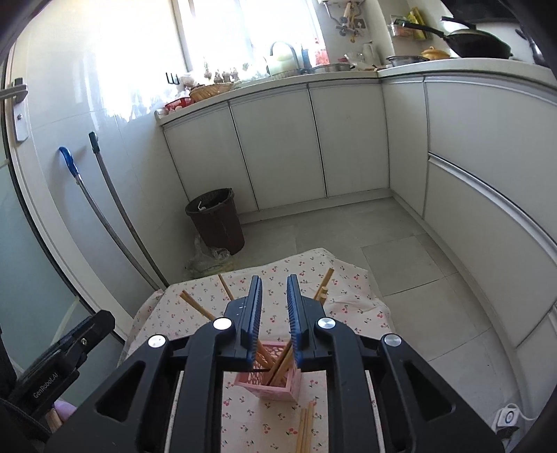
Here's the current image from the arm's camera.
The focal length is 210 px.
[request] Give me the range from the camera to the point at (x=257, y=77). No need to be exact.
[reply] Roughly 130 centimeters
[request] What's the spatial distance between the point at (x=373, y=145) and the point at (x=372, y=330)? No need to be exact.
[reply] Roughly 101 centimeters
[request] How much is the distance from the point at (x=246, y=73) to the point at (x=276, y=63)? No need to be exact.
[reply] Roughly 27 centimeters
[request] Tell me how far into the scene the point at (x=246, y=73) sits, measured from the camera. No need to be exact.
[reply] Roughly 129 centimeters
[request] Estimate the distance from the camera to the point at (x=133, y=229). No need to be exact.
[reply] Roughly 62 centimeters
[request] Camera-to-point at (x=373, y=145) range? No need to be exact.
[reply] Roughly 103 centimeters
